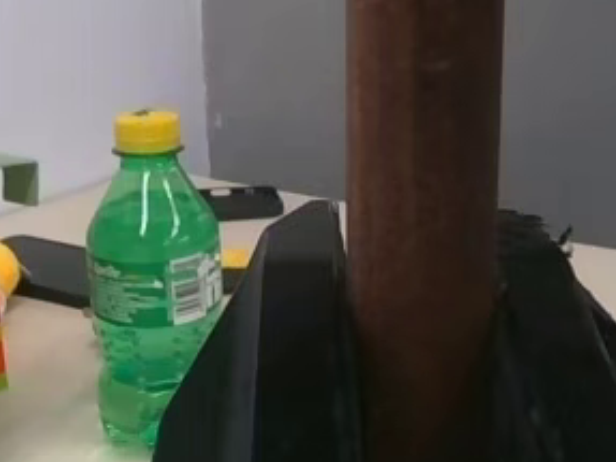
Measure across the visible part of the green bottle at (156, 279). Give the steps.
True size ≈ 5.9 cm
Opposite edges: (90, 286), (221, 274)
Apparent size = √((221 − 90)² + (286 − 274)²) = 132 px
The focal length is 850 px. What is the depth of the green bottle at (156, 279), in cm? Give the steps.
Distance = focal length × true size / apparent size = 850 × 5.9 / 132 = 38.0 cm
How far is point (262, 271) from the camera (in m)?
0.075
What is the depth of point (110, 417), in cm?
39.4
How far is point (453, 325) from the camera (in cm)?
6.8
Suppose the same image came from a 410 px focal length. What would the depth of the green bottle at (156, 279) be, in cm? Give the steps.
Distance = focal length × true size / apparent size = 410 × 5.9 / 132 = 18.3 cm
